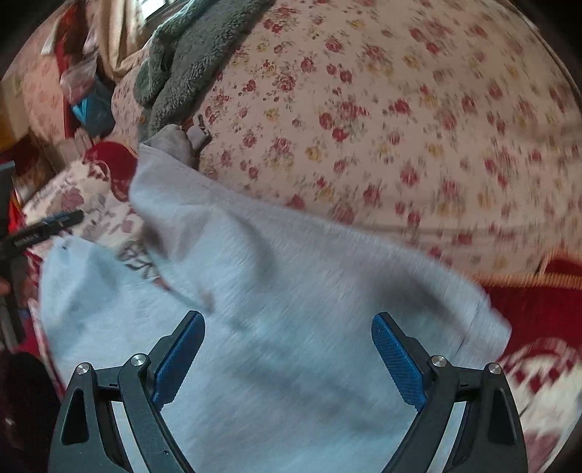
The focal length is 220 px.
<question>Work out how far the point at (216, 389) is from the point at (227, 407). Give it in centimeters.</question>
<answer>About 1.6 cm.</answer>
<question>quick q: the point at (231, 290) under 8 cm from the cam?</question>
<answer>No.</answer>
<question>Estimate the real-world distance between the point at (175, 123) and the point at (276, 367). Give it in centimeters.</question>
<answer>About 50.8 cm.</answer>
